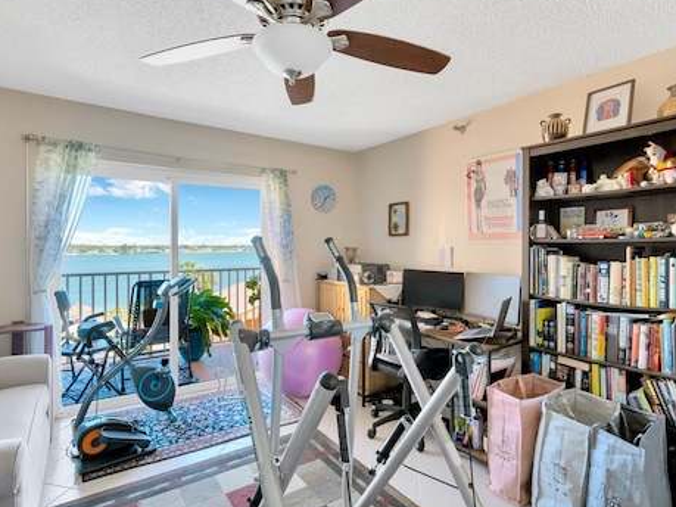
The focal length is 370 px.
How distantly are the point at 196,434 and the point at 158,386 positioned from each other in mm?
432

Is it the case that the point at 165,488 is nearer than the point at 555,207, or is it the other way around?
the point at 165,488

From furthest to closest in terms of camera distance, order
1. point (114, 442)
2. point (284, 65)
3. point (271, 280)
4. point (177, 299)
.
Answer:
point (177, 299), point (114, 442), point (271, 280), point (284, 65)

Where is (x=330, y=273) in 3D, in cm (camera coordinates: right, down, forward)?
(-9, 21, 402)

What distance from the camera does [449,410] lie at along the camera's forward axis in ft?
8.20

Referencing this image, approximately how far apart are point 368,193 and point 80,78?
9.03 ft

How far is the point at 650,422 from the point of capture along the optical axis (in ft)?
5.78

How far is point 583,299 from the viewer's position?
2158 mm

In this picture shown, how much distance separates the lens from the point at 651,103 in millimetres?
2115

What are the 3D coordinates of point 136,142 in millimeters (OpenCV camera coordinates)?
(-1679, -924, 3017)

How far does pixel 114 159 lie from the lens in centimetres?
292

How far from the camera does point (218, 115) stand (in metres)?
3.05

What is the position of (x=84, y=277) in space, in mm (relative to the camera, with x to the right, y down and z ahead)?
(-2569, 242, 3698)

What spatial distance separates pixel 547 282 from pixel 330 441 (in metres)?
1.75

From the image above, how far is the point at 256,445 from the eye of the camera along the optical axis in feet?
3.51

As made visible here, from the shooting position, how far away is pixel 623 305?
1.98 m

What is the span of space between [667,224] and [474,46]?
1.33 m

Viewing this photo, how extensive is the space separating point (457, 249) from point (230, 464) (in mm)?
2319

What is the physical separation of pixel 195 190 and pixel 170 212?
1.11ft

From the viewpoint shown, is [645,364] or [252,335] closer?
[252,335]

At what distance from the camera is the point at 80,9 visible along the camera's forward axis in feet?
5.34

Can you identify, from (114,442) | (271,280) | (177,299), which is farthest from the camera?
(177,299)

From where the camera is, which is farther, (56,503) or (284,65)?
(56,503)
